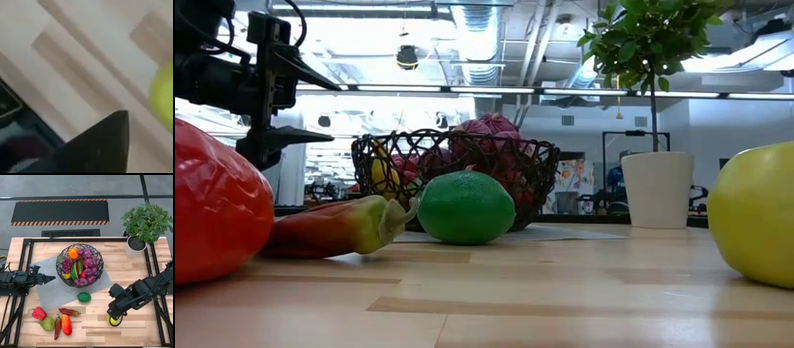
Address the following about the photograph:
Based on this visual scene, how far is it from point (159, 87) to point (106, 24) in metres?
0.11

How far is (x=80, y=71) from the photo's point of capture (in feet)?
1.29

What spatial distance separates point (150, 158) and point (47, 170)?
32.1 centimetres

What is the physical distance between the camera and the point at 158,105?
30.0cm

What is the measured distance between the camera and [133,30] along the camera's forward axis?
360 millimetres

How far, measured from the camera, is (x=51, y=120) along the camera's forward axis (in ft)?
1.36

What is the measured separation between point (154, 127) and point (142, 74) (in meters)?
0.06

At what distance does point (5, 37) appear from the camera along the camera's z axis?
0.42m

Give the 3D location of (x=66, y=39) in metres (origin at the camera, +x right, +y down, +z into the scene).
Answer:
(-0.020, -0.051, 0.392)

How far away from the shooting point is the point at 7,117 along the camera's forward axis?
0.39 m

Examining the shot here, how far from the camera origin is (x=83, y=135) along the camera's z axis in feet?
0.29

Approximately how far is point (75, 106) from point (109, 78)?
0.172 feet

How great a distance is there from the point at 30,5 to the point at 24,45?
0.04 m

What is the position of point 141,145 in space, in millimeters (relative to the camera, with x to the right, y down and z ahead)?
(61, 65, 378)

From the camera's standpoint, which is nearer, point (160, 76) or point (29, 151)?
point (160, 76)

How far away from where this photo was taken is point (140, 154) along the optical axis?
380 millimetres

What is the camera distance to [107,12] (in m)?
0.37

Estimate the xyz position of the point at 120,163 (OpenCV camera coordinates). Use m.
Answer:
(0.009, 0.021, 0.095)

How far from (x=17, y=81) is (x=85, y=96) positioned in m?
0.08

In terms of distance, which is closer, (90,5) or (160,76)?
(160,76)
